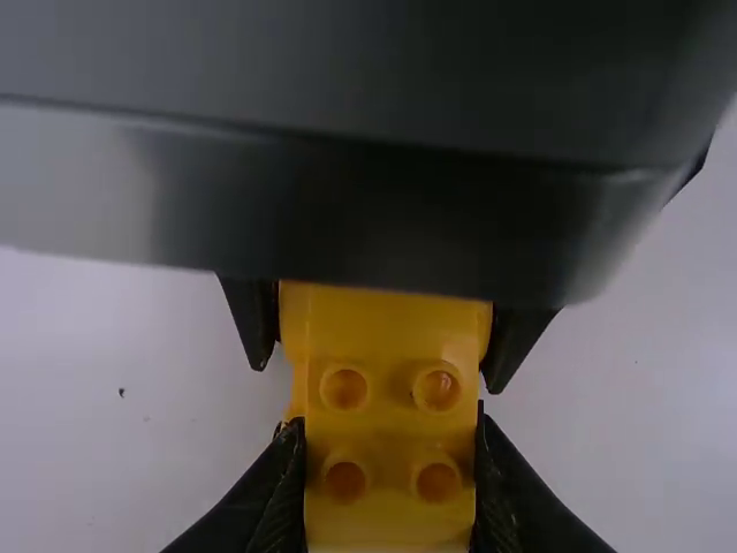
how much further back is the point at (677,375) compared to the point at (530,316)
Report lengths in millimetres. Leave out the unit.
38
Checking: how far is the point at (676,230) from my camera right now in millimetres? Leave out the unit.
148
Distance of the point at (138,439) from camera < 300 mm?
yes
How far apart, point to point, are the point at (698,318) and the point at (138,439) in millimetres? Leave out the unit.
184
